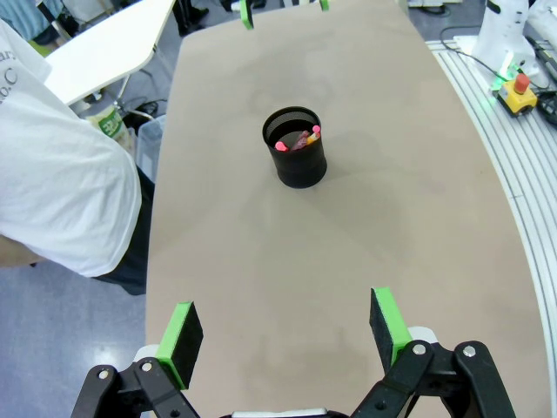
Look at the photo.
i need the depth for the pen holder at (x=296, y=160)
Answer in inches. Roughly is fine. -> 17
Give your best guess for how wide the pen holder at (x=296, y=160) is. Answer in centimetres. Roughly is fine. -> 7
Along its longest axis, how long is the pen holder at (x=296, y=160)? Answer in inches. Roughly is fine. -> 5
